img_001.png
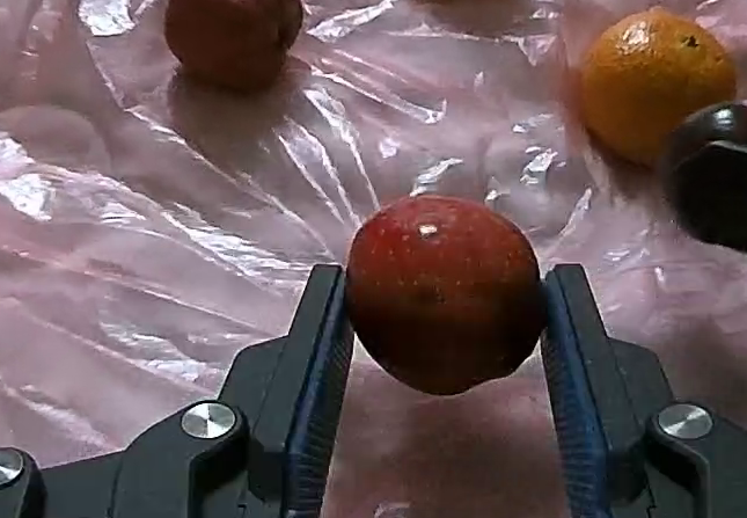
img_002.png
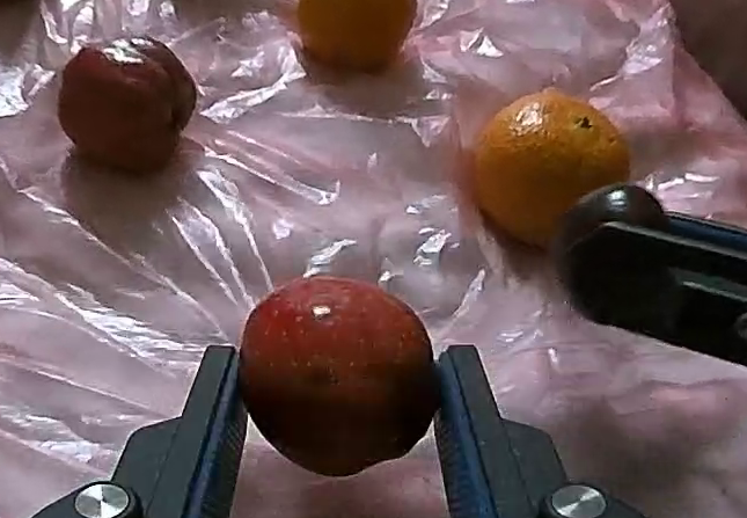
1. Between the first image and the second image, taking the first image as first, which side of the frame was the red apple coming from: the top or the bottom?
The top.
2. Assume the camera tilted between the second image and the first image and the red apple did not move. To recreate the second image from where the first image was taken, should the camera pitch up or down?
Up.
